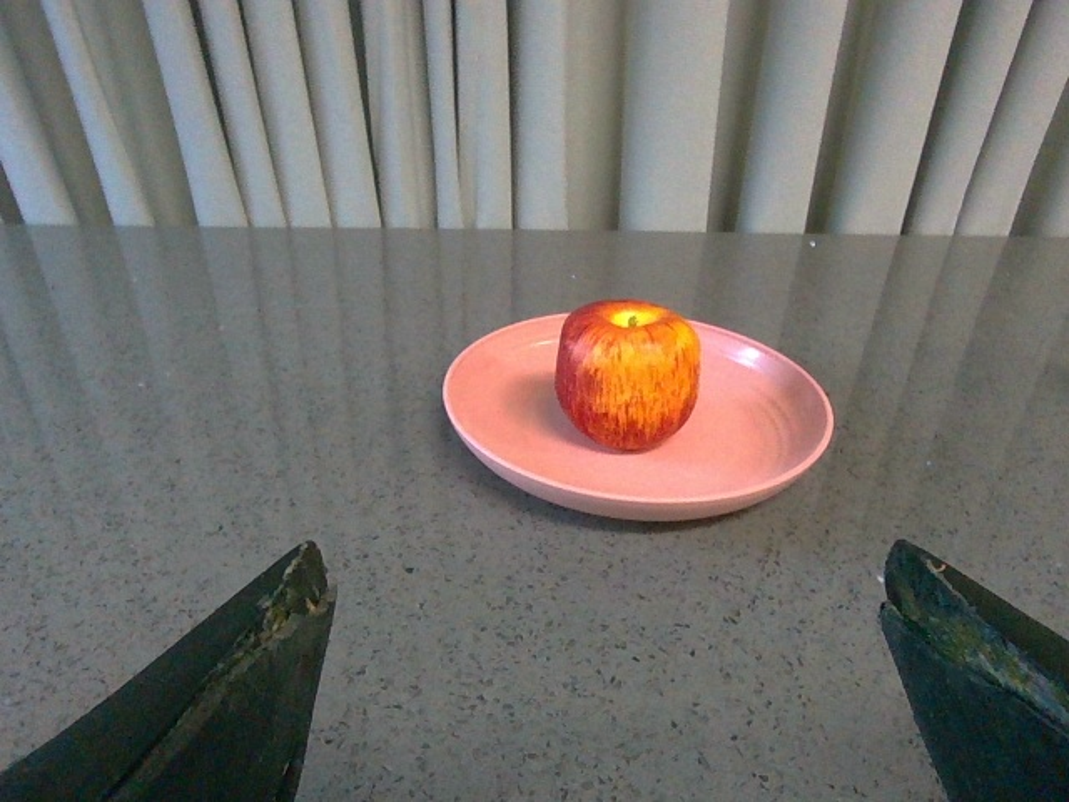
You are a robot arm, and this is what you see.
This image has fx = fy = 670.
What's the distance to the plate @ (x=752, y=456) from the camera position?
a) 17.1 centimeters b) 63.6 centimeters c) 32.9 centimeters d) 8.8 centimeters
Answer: c
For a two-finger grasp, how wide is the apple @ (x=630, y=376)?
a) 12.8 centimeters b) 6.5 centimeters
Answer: b
